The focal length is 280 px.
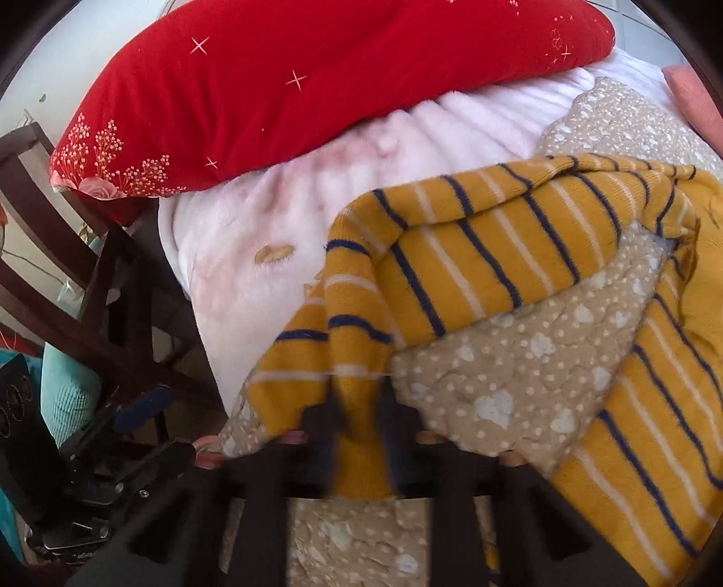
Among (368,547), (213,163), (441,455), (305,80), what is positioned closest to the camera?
(441,455)

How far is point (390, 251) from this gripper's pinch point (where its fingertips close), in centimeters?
7.2

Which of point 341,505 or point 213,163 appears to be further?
point 213,163

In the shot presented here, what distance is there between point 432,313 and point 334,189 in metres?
0.154

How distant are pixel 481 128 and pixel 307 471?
11.21 inches

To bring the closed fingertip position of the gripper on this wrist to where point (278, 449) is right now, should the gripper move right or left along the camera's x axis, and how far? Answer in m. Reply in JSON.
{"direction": "left", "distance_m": 0.023}

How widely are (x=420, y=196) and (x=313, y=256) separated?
0.284ft

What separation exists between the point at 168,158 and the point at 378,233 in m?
0.217

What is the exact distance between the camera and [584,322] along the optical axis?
10.8 centimetres

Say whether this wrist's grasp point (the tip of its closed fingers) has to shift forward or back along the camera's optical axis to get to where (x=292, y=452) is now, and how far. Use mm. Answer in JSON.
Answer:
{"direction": "back", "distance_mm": 61}

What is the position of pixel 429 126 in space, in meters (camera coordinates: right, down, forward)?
(0.072, -0.187, 0.228)

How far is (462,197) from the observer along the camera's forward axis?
0.129 m

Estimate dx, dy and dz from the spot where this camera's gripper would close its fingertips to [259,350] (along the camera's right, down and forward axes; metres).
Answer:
(-0.067, -0.011, 0.050)

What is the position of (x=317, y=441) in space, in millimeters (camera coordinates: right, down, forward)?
(-11, 37, 74)

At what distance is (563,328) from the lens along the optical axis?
11.3 cm

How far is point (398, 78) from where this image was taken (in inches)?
6.88

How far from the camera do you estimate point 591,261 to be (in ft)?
0.363

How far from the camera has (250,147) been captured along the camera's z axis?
21.7 centimetres

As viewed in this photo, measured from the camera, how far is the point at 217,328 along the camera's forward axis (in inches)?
7.86

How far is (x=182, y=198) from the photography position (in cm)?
29.2

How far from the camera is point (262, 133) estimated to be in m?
0.204

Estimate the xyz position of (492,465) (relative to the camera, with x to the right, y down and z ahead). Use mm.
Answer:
(37, 42, 61)

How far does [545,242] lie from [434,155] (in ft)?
0.447

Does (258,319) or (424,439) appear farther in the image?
(258,319)

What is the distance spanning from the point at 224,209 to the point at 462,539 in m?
0.312

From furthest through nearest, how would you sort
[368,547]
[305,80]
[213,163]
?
[213,163]
[305,80]
[368,547]

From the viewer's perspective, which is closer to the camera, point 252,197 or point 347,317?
point 347,317
